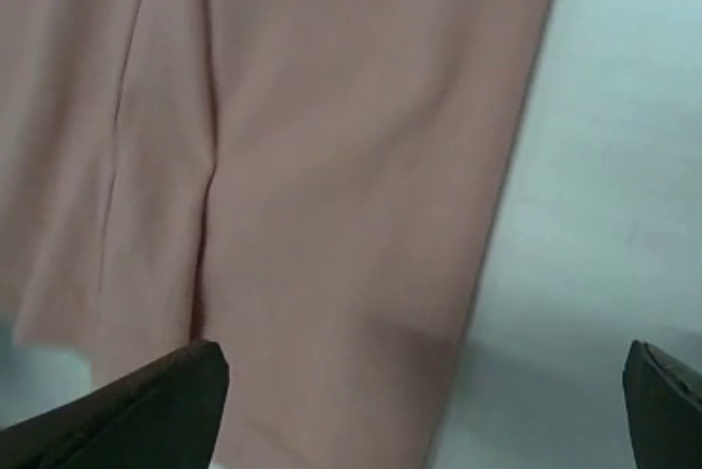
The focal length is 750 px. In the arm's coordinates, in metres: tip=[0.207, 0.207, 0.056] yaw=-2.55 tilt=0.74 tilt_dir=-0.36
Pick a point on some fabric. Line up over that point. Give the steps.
Fabric: pixel (238, 37)
Spot straight below the gripper: (514, 296)
Gap right in the image ~ -0.084 m
Gap up in the image ~ 0.062 m
Image right, in the arm's axes = (cos(yaw), sin(yaw)) = (cos(-2.55), sin(-2.55)) = (-0.830, -0.558)
Image up, in the arm's axes = (-sin(yaw), cos(yaw)) = (0.558, -0.830)
Move = gap right * image right + gap up * image up = -0.084 * (-0.830, -0.558) + 0.062 * (0.558, -0.830) = (0.104, -0.005) m
Goal = tip + move = (0.207, 0.207) + (0.104, -0.005) = (0.311, 0.202) m
Length of the move = sqrt(0.104**2 + (-0.005)**2) = 0.104 m
Lined up to begin with (within 0.02 m)? 0.104 >= 0.02, so no
